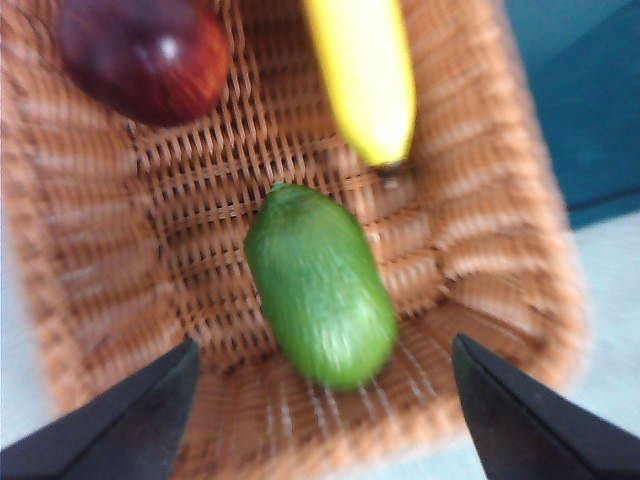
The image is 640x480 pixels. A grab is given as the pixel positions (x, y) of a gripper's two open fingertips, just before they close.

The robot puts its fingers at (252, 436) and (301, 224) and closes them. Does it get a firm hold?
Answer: No

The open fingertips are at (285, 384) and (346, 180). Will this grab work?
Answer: Yes

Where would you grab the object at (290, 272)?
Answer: [[233, 303], [392, 248]]

